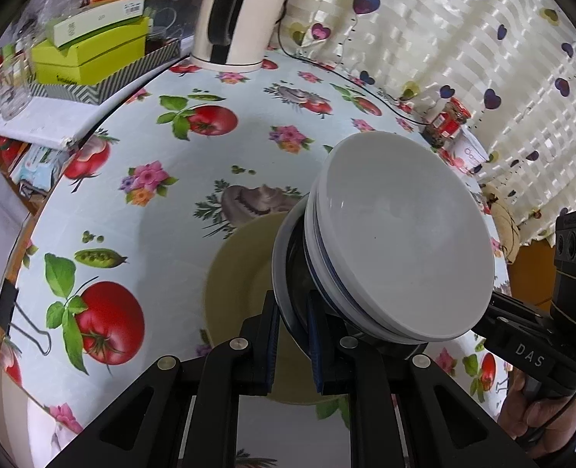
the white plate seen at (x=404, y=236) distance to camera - 12.2 centimetres
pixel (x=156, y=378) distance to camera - 5.7 centimetres
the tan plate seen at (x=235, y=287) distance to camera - 15.8 centimetres
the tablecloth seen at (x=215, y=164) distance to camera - 23.4 centimetres
